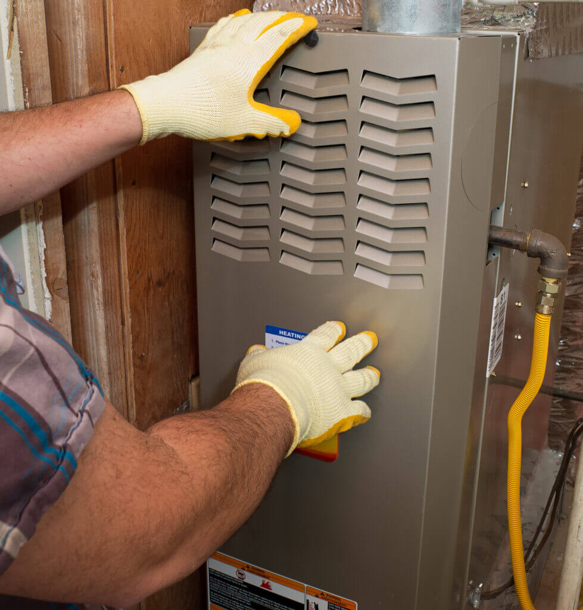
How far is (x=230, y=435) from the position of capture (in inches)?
26.7

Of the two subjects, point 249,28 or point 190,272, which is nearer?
point 249,28

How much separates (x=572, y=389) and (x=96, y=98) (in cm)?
144

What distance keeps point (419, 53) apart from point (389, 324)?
31 centimetres

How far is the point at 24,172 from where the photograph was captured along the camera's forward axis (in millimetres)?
773

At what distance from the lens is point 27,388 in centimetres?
49

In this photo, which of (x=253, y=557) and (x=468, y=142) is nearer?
(x=468, y=142)

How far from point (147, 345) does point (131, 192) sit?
241 mm

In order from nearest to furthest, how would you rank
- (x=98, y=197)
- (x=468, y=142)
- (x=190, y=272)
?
1. (x=468, y=142)
2. (x=98, y=197)
3. (x=190, y=272)

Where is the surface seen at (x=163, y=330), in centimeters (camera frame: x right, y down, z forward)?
(-21, 4, 105)

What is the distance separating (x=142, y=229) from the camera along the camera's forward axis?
97 cm

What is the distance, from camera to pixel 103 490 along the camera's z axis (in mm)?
544

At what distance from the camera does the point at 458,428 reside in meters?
0.88

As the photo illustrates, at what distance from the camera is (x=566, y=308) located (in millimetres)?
1676

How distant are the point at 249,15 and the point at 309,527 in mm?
714

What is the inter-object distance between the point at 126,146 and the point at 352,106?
0.29 meters

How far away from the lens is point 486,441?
995mm

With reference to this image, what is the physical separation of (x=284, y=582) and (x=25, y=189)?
0.69 meters

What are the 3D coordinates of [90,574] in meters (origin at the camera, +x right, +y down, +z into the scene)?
(-0.17, 0.23, 0.55)

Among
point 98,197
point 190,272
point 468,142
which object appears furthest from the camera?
point 190,272

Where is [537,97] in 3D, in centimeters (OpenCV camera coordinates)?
(35, -29, 92)

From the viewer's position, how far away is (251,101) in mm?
794

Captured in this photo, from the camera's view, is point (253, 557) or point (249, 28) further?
point (253, 557)
